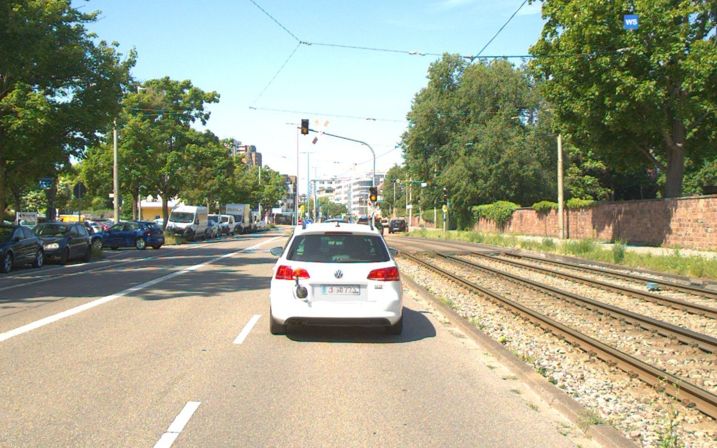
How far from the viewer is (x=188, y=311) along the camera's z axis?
13.0m

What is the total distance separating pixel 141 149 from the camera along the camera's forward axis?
52257 millimetres

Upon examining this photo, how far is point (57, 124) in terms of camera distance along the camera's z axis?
30.5 meters

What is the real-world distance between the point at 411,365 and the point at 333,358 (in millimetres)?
953

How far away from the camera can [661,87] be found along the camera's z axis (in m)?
33.1

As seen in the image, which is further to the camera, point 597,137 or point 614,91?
point 597,137

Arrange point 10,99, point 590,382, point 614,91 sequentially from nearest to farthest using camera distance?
point 590,382, point 10,99, point 614,91

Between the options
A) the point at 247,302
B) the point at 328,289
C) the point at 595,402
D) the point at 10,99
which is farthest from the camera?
the point at 10,99

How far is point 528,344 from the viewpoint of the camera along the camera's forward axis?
993 centimetres

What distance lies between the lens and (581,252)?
2834 centimetres

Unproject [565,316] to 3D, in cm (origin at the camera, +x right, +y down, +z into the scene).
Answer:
(343, 145, 1335)

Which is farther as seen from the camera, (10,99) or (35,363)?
(10,99)

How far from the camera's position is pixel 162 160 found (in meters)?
58.8

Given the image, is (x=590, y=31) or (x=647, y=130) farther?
(x=647, y=130)

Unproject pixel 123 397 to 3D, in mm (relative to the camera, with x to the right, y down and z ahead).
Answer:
(-1997, 1406, 6814)

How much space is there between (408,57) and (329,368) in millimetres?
14800

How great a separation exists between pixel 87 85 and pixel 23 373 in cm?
2818

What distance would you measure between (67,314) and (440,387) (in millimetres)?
7377

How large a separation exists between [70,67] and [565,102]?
67.6 ft

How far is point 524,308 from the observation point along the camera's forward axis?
43.7 feet

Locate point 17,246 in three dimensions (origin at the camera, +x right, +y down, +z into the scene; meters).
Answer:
(-10.67, 0.67, 25.01)

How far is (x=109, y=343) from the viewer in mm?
9734

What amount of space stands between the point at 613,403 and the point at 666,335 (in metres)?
4.92
